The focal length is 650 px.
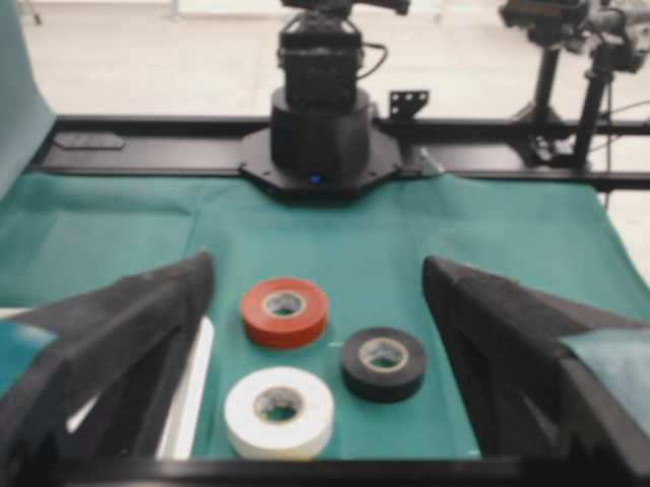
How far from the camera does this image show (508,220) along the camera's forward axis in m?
0.732

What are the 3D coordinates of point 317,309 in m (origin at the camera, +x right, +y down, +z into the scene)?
(0.003, 0.061, 0.560)

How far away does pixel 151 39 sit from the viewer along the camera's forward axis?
378.6cm

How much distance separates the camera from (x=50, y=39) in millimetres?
3802

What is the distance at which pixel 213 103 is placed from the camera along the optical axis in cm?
292.3

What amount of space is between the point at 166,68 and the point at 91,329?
3.439 meters

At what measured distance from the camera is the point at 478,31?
385.5cm

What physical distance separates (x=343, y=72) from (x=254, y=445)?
46.4 centimetres

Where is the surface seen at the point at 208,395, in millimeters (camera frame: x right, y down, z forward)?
(-81, 120, 498)

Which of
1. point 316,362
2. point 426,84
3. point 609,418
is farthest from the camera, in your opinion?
point 426,84

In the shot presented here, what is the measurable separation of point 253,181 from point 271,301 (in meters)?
0.255

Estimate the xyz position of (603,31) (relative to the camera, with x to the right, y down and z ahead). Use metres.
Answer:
(0.339, -0.243, 0.752)

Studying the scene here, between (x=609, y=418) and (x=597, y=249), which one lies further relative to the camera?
(x=597, y=249)

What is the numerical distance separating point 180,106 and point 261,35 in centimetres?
118.8

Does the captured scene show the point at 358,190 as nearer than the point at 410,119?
Yes

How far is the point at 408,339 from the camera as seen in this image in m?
0.527

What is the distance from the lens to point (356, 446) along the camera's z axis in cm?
45.8

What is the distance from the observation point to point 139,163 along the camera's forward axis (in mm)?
864

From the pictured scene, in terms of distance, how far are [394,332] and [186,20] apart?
157.01 inches

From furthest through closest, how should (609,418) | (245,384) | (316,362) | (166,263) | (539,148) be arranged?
1. (539,148)
2. (166,263)
3. (316,362)
4. (245,384)
5. (609,418)

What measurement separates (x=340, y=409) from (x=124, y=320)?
15.39 inches

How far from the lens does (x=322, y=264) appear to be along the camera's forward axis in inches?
25.76
